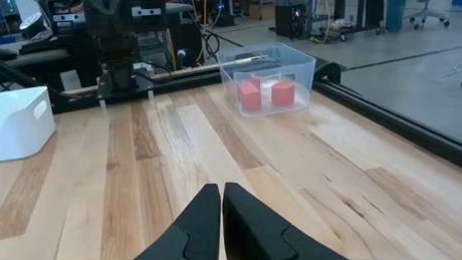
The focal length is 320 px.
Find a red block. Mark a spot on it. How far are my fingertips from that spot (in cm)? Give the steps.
Where the fingertips would meet: pixel (222, 198), depth ≈ 10.9 cm
Red block: pixel (249, 93), depth ≈ 54.6 cm
Ahead = object depth − fingertip depth = 54.6 − 10.9 = 43.7 cm
Right of the fingertips ≈ 8.8 cm
Down from the fingertips ≈ -10.2 cm
Total distance = √(ahead² + right² + down²) = √(43.7² + 8.8² + (-10.2)²) = 45.7 cm
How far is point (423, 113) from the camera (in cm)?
247.2
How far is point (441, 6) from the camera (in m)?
5.182
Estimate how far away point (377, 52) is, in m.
4.080
